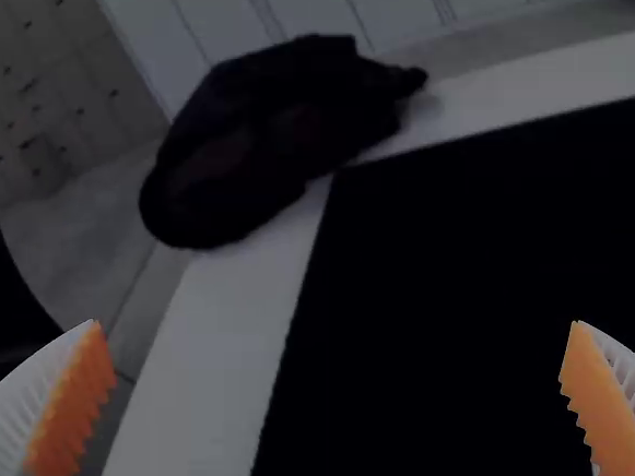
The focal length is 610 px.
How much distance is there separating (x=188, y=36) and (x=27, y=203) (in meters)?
2.079

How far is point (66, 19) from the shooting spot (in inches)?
132.86

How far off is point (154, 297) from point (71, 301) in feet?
2.039

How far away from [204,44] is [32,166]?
66.93 inches

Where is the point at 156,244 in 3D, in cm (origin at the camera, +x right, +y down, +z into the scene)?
(-72.6, 2.7, 263.6)

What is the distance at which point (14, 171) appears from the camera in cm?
420.0

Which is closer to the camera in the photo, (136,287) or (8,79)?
(136,287)

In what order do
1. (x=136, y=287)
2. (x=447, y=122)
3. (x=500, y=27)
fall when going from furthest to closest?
(x=500, y=27) → (x=136, y=287) → (x=447, y=122)

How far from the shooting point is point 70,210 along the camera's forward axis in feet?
12.002

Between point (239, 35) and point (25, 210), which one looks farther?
point (25, 210)

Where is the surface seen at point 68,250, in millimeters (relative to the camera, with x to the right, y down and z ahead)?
(-1411, 70, 3128)

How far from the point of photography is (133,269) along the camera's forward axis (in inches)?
100.38

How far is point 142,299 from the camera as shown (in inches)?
90.63

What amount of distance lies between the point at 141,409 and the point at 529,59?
0.804 meters

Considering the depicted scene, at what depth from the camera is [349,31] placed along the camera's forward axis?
10.711 ft

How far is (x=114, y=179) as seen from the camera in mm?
3705

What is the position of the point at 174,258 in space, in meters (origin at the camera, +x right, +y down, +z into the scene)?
(-0.598, 0.084, 2.451)

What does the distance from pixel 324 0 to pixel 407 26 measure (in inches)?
19.44

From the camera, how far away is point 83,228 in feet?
10.721

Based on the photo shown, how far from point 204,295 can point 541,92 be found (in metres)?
0.556

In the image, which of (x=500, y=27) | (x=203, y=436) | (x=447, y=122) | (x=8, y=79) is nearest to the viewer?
(x=203, y=436)

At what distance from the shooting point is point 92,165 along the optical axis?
160.88 inches

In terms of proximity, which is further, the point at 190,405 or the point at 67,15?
the point at 67,15
